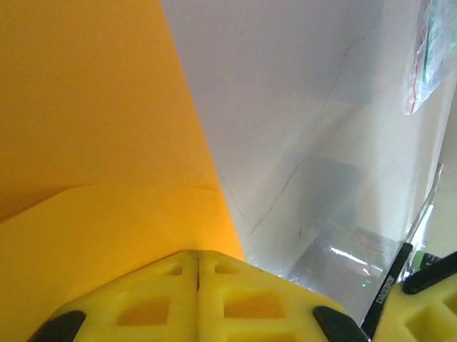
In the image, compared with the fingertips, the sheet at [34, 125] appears higher.
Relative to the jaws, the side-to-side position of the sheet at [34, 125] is 2.5 cm to the left.
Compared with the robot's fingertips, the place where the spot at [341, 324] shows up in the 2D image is lower.
